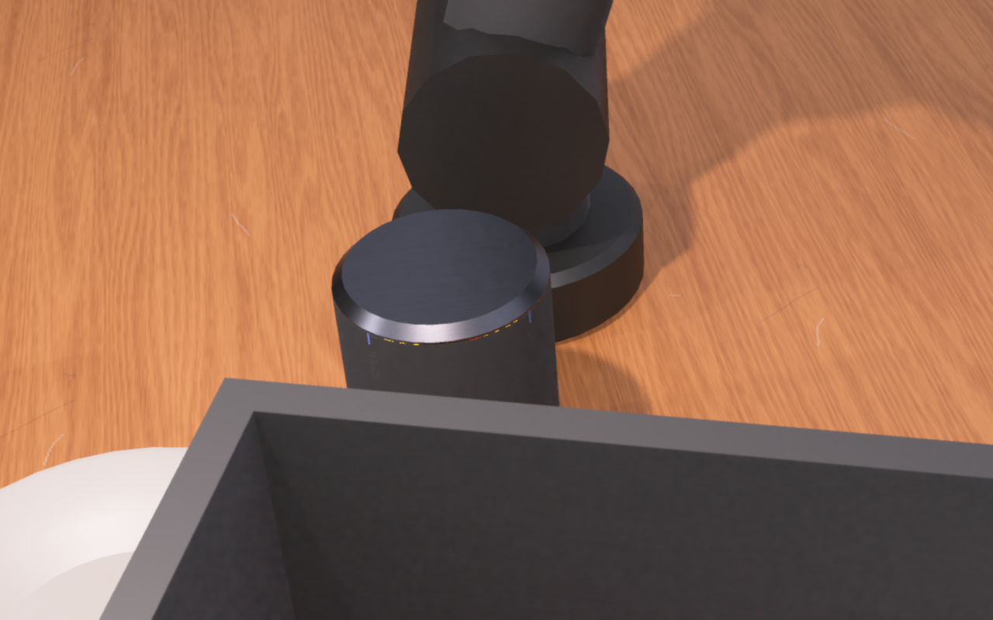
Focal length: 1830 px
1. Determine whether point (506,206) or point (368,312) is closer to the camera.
point (368,312)
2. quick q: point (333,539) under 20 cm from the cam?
nope
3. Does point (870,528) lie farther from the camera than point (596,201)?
nope
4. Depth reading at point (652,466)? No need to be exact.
about 37 cm
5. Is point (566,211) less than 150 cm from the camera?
yep
